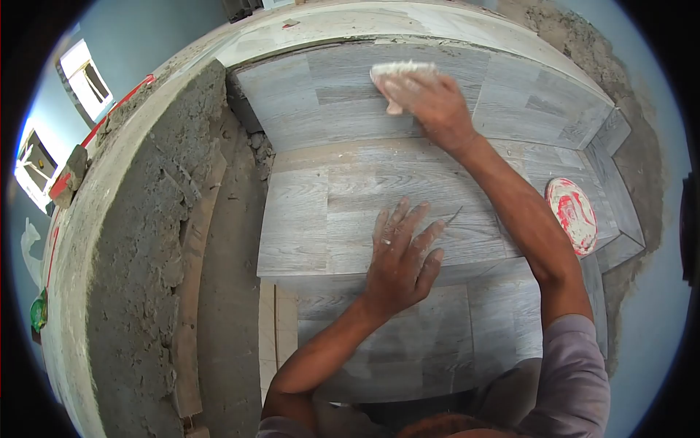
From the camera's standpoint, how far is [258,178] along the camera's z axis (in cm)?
44.7

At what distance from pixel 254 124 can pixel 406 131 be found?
307mm

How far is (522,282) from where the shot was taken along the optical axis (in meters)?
0.456

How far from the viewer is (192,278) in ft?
0.657

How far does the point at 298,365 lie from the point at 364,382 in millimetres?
216

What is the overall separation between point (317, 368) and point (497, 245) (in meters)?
0.334

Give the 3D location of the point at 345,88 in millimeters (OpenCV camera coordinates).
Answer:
(-17, -225, 309)

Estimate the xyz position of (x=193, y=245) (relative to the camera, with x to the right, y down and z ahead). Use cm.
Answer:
(-19.1, 2.0, 21.3)

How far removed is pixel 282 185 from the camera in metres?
0.400

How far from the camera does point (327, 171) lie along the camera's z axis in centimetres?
39.8

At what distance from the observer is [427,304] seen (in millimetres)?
472

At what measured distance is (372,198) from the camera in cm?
36.5

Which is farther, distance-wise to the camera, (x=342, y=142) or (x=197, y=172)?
(x=342, y=142)

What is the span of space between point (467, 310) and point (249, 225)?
51.2cm

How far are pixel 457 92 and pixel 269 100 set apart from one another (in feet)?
0.959

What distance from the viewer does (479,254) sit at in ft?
1.008

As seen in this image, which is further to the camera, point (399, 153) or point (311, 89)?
point (399, 153)

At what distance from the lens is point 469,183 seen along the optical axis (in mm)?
361

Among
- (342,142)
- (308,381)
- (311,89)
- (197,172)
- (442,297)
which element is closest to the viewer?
(197,172)

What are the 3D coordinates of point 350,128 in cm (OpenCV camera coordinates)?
(-1.1, -18.9, 39.6)

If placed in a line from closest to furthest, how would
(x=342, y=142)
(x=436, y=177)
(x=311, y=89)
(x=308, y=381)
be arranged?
(x=308, y=381), (x=311, y=89), (x=436, y=177), (x=342, y=142)

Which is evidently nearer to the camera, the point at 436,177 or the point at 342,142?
the point at 436,177

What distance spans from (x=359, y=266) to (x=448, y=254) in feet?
0.442
